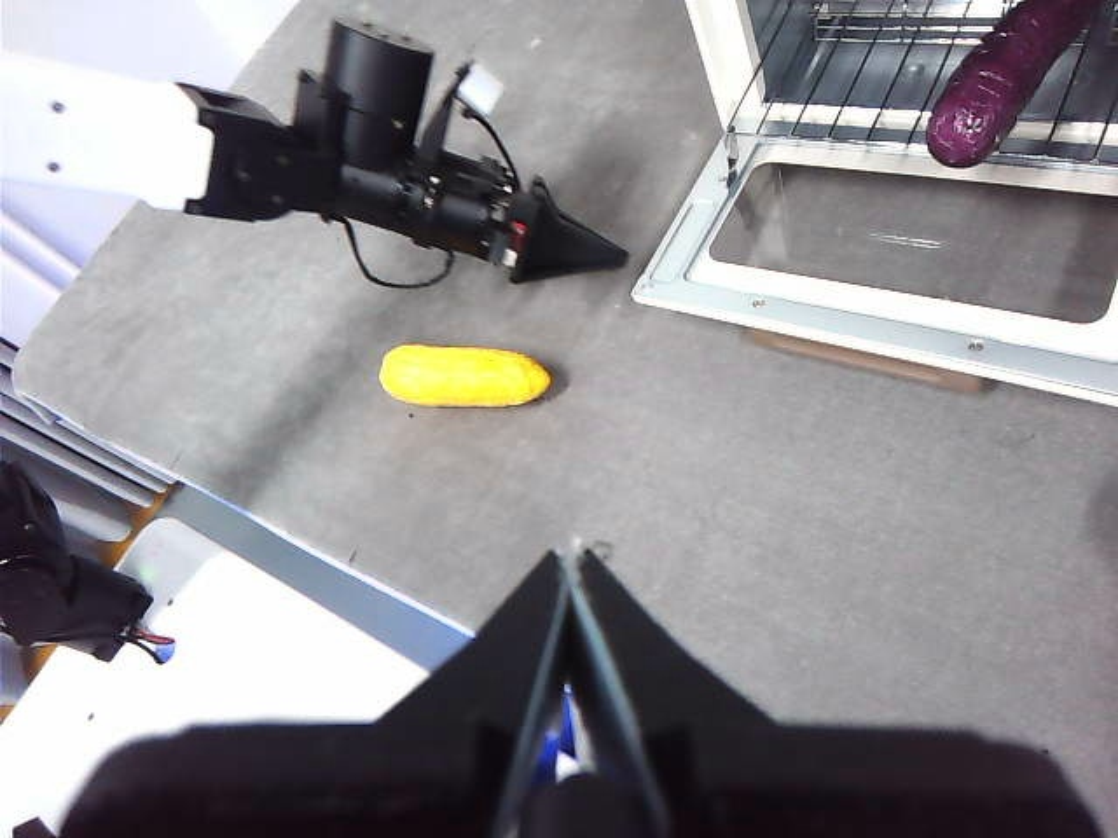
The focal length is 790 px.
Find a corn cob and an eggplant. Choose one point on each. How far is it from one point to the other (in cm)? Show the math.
Corn cob: at (463, 374), depth ≈ 53.6 cm
Eggplant: at (1000, 82), depth ≈ 38.7 cm
Offset in the image plane ≈ 31.4 cm
Depth offset = 53.6 - 38.7 = 14.9 cm
Straight-line distance = √(offset in the image plane² + depth offset²) = √(31.4² + 14.9²) = 34.8 cm
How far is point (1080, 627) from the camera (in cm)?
37.3
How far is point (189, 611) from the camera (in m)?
0.572
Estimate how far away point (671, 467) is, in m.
0.491
